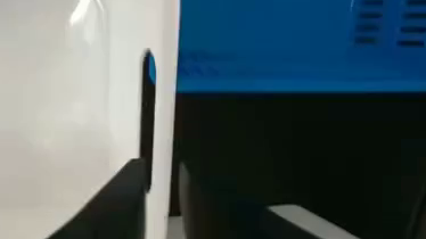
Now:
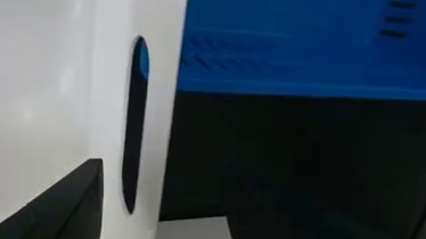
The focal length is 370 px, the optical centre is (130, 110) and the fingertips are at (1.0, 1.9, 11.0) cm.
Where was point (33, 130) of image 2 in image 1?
[64, 141]
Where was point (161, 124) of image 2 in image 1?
[166, 122]
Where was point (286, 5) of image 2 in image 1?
[270, 20]
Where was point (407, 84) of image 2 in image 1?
[372, 77]
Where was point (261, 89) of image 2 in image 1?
[248, 86]
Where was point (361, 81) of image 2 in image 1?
[332, 77]
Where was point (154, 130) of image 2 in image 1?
[161, 129]
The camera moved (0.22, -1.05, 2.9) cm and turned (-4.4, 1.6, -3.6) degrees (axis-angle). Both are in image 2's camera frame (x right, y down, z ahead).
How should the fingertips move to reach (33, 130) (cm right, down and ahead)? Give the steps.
Match in image 1: (64, 141)
Lens distortion: small
Corrected for the turn = (64, 141) rotated by (4.4, -1.6, 3.6) degrees = (53, 108)
Parallax in y = 108 - 130 = -22 px
Pixels from centre = 108 - 110 = -2 px
Depth = (focal length * move down - pixels from centre * move ahead) / parallax = (370 * (-1.05) - (-2) * 2.9) / (-22) = (-388.5 - (-5.8)) / (-22) = -382.7 / (-22) = 17.4 cm
Right of the camera = (x - centre x) * depth / focal length = (33 - 130) * 17.4 / 370 = -4.6 cm
Down from the camera = (y - centre y) * depth / focal length = (130 - 110) * 17.4 / 370 = 0.9 cm
Offset = (right, down, depth) - fingertips = (-4.6, 0.9, 17.4) - (1.0, 1.9, 11.0) = (-5.6, -1.0, 6.4) cm
Would closing now pinch that exact spot? no
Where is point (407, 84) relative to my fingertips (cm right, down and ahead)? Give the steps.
Match in image 1: (372, 77)
Lens distortion: small
Corrected for the turn = (372, 77) rotated by (4.4, -1.6, 3.6) degrees = (362, 64)
Parallax in x = 362 - 407 = -45 px
Pixels from centre = 362 - 130 = 232 px
Depth = (focal length * move right - pixels from centre * move ahead) / parallax = (370 * 0.22 - 232 * 2.9) / (-45) = (81.4 - 672.8) / (-45) = -591.4 / (-45) = 13.1 cm
Right of the camera = (x - centre x) * depth / focal length = (407 - 130) * 13.1 / 370 = 9.8 cm
Down from the camera = (y - centre y) * depth / focal length = (84 - 110) * 13.1 / 370 = -0.9 cm
Offset = (right, down, depth) - fingertips = (9.8, -0.9, 13.1) - (1.0, 1.9, 11.0) = (8.8, -2.8, 2.1) cm
Would closing now pinch that exact spot? no
